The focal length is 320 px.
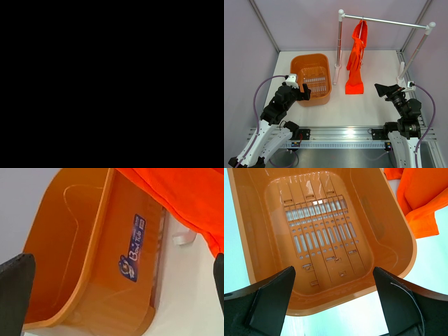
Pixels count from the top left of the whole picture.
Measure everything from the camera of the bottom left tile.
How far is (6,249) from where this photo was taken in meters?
0.949

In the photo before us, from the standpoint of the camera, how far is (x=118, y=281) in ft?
1.618

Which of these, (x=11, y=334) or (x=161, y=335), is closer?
(x=11, y=334)

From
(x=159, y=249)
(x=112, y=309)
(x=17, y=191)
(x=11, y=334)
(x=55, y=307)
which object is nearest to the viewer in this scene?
(x=11, y=334)

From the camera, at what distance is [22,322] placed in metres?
0.140

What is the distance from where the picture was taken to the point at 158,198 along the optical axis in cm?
34.9

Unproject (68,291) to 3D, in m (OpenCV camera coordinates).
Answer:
(-0.096, 0.086, 0.729)

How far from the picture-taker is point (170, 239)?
59.3 centimetres

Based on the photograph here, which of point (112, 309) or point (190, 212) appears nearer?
point (190, 212)

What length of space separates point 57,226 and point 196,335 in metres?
0.420

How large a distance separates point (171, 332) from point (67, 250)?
34.3 centimetres

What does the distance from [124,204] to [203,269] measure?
0.543 feet

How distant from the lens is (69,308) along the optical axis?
44.5cm

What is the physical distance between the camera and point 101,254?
1.567 ft

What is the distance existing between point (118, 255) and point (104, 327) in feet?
0.362

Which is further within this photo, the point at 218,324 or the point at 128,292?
the point at 128,292

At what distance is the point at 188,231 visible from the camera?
54.1 centimetres

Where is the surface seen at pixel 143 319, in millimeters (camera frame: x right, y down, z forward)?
(52, 107, 533)

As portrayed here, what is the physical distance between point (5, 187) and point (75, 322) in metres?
0.625

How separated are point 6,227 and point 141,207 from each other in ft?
1.729

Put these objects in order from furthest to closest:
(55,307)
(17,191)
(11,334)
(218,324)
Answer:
(17,191) → (55,307) → (218,324) → (11,334)

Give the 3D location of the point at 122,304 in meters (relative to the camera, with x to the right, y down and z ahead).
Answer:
(0.016, 0.078, 0.500)

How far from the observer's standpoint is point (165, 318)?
53.0 cm
